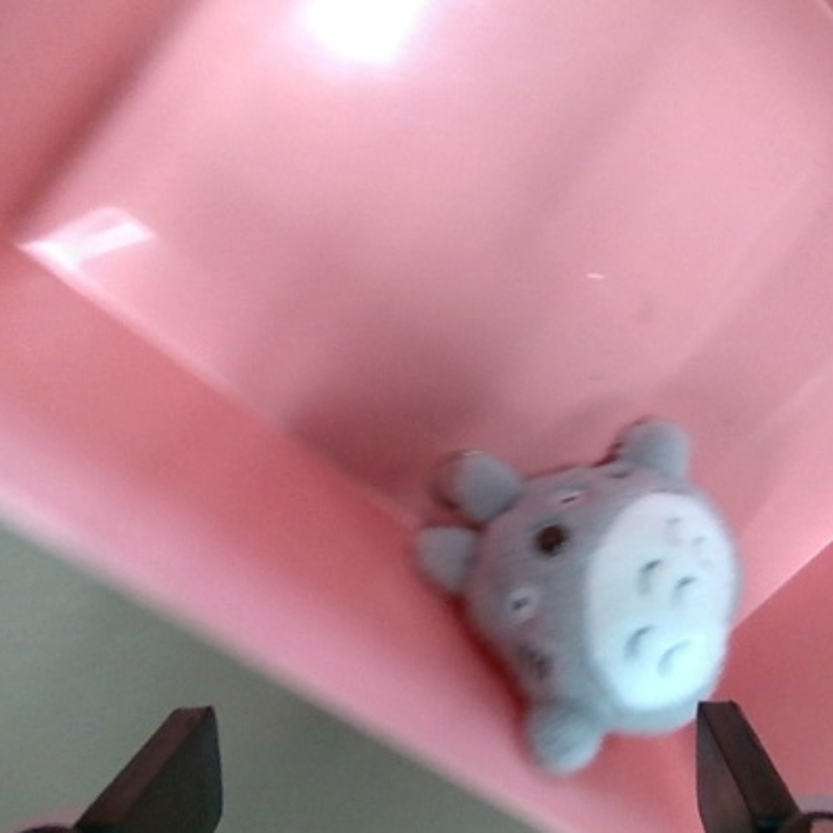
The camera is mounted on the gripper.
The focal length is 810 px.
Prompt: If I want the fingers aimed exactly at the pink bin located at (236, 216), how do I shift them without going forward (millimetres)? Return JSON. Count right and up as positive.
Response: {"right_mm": -74, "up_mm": 113}

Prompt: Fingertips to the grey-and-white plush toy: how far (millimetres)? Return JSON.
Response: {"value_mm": 93}

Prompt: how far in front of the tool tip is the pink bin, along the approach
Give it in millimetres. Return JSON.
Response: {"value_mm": 101}

